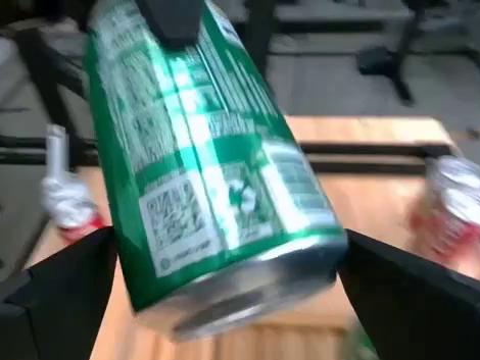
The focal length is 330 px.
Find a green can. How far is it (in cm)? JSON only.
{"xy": [233, 245], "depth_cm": 7.8}
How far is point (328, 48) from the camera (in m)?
2.761
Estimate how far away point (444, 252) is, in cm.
43.6
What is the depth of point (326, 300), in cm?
46.3
